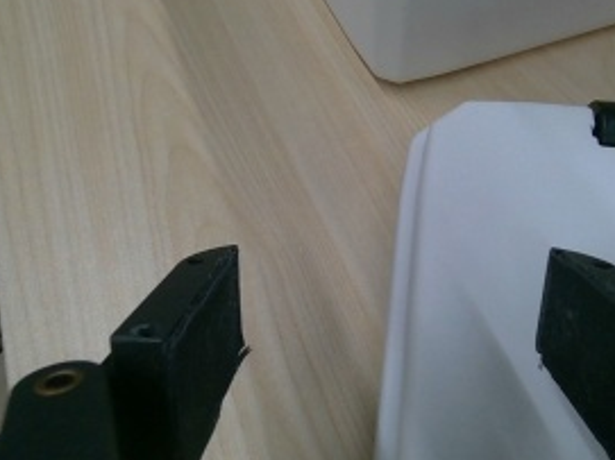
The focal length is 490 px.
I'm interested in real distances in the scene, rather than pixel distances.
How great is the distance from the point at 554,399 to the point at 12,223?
0.588 feet

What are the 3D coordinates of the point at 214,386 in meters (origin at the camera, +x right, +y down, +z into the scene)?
(-0.016, 0.027, 0.084)

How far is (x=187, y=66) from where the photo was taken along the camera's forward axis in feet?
0.695

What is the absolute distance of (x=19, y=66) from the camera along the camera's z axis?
220 mm

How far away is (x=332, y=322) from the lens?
151mm

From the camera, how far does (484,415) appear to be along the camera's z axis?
109 mm

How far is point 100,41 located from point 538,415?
22.3 centimetres

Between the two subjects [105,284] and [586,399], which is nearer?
[586,399]

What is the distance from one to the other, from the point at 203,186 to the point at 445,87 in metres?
0.103

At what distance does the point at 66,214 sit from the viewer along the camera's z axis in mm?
180

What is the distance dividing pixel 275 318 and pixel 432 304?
52 mm

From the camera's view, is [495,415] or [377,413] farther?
[377,413]

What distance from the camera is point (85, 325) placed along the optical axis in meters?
0.158

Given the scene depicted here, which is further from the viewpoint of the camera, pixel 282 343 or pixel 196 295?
pixel 282 343

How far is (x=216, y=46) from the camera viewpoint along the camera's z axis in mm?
217

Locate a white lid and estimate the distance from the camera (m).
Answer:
(498, 311), 0.121 m

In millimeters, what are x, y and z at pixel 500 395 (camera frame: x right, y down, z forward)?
(44, 38, 109)

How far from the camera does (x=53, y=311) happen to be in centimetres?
16.1
